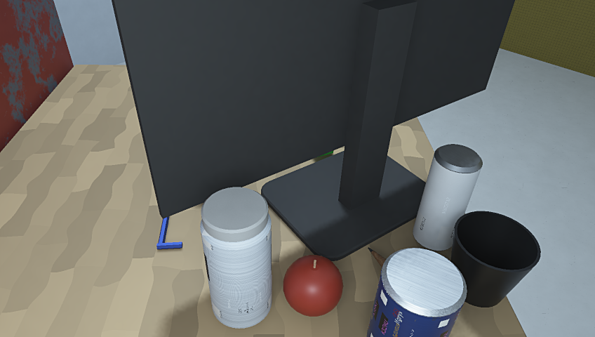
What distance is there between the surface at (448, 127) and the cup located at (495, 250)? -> ~1.958m
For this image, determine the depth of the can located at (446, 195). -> ~0.490m
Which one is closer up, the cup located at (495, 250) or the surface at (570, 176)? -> the cup located at (495, 250)
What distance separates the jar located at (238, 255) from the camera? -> ~0.380m
